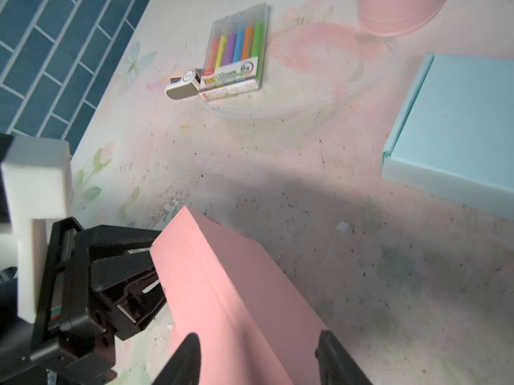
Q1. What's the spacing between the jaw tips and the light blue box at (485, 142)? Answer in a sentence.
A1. The separation between the fingertips and the light blue box at (485, 142) measures 22.3 centimeters.

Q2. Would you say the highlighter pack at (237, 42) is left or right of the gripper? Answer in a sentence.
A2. Relative to my fingers, the highlighter pack at (237, 42) is on my left.

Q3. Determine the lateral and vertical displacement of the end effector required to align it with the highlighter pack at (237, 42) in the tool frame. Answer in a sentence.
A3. To center the highlighter pack at (237, 42) on the tool axis, the gripper moves 2.4 centimeters left and 14.1 centimeters up.

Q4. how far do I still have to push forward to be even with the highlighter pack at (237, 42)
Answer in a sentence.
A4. Along the tool axis, the highlighter pack at (237, 42) sits beyond the tool tip by 38.5 centimeters.

